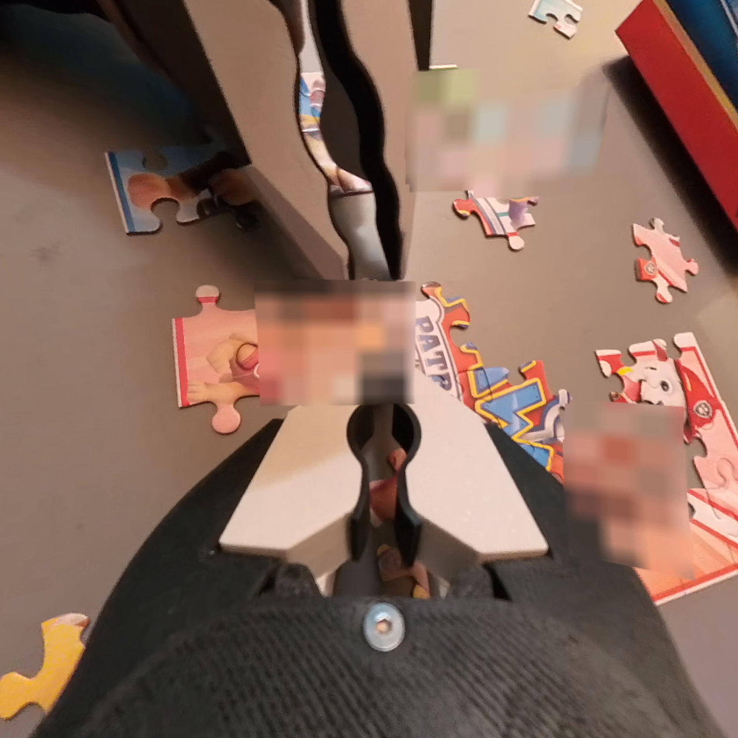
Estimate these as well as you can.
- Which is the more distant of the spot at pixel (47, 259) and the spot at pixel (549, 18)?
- The spot at pixel (549, 18)
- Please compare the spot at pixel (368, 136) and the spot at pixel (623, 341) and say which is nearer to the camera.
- The spot at pixel (368, 136)
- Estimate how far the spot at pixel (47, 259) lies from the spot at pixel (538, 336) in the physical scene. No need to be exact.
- Around 22 centimetres
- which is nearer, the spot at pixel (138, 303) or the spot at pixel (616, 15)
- The spot at pixel (138, 303)
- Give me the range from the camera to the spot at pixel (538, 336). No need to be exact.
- Around 17 centimetres
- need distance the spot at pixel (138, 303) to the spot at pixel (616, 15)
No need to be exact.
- Around 39 centimetres
